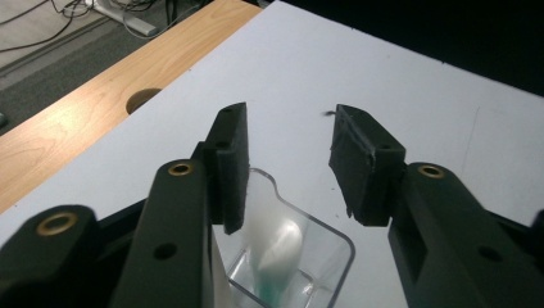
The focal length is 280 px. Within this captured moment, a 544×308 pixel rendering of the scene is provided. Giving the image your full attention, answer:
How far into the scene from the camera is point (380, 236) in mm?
220

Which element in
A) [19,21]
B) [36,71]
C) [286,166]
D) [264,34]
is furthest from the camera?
[19,21]

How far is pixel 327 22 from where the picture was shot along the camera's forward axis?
0.397 meters

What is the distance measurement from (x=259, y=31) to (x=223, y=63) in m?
0.083

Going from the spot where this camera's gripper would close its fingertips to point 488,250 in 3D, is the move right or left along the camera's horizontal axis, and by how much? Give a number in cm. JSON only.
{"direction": "right", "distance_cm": 3.6}

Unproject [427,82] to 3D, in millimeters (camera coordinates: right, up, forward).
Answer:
(187, 86, 333)

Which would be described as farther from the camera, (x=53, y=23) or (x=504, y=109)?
(x=53, y=23)

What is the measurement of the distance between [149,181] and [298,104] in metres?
0.165

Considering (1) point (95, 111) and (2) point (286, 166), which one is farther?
(1) point (95, 111)

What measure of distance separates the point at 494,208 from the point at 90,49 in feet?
5.267

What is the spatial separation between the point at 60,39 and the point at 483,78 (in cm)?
169.7

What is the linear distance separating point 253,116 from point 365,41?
0.670 feet

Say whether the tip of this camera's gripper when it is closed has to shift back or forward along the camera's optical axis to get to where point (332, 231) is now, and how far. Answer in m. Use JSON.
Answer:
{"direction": "forward", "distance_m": 0.112}

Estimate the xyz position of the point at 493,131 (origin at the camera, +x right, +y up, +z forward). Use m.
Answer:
(0.234, 0.024, 0.293)

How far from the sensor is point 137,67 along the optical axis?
344mm

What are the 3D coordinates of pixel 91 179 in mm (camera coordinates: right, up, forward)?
(-153, -21, 234)

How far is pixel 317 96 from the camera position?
1.008 ft

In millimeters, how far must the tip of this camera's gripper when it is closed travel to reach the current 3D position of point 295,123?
178

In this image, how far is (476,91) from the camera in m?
0.328

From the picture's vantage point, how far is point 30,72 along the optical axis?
1.202 meters

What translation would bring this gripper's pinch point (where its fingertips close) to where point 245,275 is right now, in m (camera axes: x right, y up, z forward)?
(-0.023, -0.089, 0.086)

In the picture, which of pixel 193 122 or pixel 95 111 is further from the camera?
pixel 95 111

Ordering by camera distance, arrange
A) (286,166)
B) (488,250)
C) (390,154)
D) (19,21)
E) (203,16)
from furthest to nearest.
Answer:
(19,21), (203,16), (286,166), (390,154), (488,250)

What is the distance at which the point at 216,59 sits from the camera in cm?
33.5

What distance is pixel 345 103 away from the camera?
0.304 metres

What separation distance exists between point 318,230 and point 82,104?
283mm

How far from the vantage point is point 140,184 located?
234 millimetres
